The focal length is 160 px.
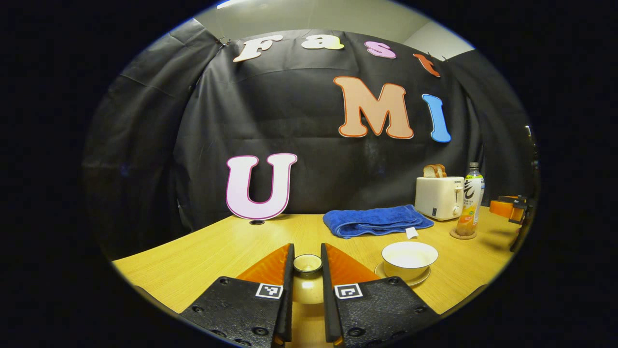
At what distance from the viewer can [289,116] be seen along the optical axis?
0.588 metres

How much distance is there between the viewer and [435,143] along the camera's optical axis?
0.536 metres

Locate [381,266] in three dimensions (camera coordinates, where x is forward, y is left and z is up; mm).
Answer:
(200, -122, -174)

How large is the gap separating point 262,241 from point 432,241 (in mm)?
434

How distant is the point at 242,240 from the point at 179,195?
539 mm

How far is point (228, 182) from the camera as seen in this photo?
0.547 meters

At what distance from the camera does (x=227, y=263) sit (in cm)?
21.7

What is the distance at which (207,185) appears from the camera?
1.918 feet

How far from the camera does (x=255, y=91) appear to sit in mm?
580

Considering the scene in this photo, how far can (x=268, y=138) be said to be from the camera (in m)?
0.603

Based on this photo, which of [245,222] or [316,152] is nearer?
[245,222]

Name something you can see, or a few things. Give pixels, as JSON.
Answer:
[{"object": "teacup lid", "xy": [308, 264]}, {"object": "open teacup", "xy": [410, 259]}]

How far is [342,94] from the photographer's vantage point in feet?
1.838

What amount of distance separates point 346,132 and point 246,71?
626 mm

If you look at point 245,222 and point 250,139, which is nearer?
point 245,222

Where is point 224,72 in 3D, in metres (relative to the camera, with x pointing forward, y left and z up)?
(0.563, 0.470, 0.643)

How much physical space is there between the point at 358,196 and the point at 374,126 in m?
0.331
